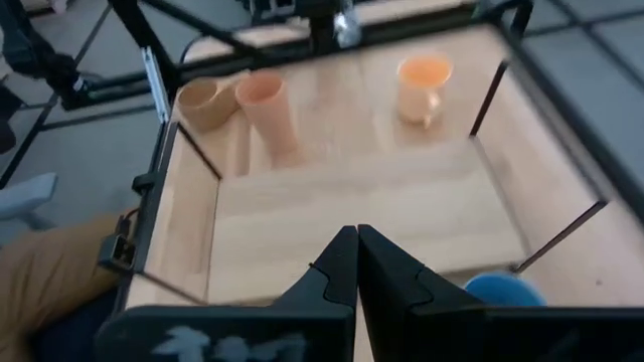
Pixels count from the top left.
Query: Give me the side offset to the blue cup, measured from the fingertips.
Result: Looks like 167 millimetres right.
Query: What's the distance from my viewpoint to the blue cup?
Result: It's roughly 322 millimetres from the lens.
